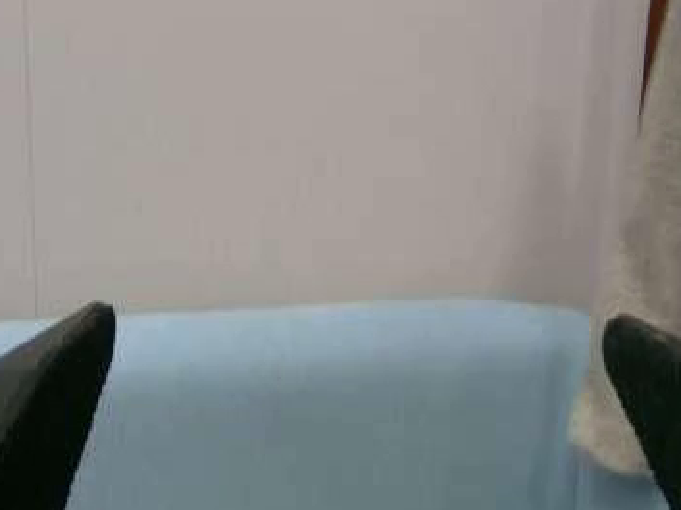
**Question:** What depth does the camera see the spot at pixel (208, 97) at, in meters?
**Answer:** Around 0.647 meters.

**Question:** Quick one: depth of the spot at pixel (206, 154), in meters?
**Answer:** Approximately 0.654 meters.

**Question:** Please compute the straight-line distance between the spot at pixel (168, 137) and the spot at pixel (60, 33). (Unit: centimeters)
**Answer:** Approximately 12.0 centimeters.

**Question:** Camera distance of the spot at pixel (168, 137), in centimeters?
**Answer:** Looks like 63.5 centimeters.

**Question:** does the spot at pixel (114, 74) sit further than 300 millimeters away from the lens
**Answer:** yes

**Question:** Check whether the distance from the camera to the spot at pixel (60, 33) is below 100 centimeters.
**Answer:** yes

